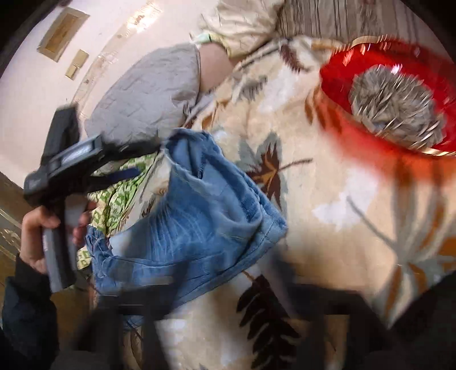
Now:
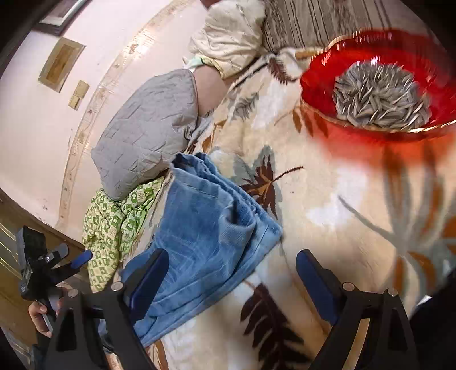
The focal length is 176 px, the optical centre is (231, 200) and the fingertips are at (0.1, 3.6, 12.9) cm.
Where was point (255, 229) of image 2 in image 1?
[261, 223]
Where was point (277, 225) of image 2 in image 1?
[283, 219]
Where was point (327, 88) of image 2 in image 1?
[344, 86]
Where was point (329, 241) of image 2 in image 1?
[334, 241]
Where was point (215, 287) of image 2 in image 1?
[212, 275]
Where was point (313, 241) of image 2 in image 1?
[318, 239]
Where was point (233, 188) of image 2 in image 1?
[238, 173]
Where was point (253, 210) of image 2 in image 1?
[258, 201]
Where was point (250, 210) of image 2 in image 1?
[257, 202]
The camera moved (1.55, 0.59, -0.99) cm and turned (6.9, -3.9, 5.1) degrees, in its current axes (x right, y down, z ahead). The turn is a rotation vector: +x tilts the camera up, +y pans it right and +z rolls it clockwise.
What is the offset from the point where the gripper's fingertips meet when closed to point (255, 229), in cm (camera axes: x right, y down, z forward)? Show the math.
Same point in image 1: (261, 223)
Lens distortion: small
Without the rotation = (261, 223) rotated by (-6.9, 3.9, -5.1) degrees = (277, 242)
Disparity in x = 277 - 255 = 22 px
Pixels from centre = 277 - 231 = 46 px
Depth = (focal length * move right - pixels from centre * move ahead) / disparity = (176 * 1.55 - 46 * (-0.99)) / 22 = (272.8 - (-45.54)) / 22 = 318.34 / 22 = 14.5 cm
Right of the camera = (x - centre x) * depth / focal length = (255 - 231) * 14.5 / 176 = 2.0 cm
Down from the camera = (y - centre y) * depth / focal length = (229 - 200) * 14.5 / 176 = 2.4 cm
Offset = (right, down, depth) - fingertips = (2.0, 2.4, 14.5) - (0.1, 3.6, 12.9) = (1.9, -1.2, 1.6) cm
Would closing now pinch that exact spot? no
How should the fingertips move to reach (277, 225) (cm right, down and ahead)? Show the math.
Same point in image 1: (283, 219)
Lens distortion: small
Without the rotation = (283, 219) rotated by (-6.9, 3.9, -5.1) degrees = (300, 236)
Disparity in x = 300 - 277 = 23 px
Pixels from centre = 300 - 231 = 69 px
Depth = (focal length * move right - pixels from centre * move ahead) / disparity = (176 * 1.55 - 69 * (-0.99)) / 23 = (272.8 - (-68.31)) / 23 = 341.11 / 23 = 14.8 cm
Right of the camera ~ 4.1 cm
Down from the camera ~ 2.2 cm
Offset = (right, down, depth) - fingertips = (4.1, 2.2, 14.8) - (0.1, 3.6, 12.9) = (4.0, -1.4, 1.9) cm
Would closing now pinch that exact spot? no
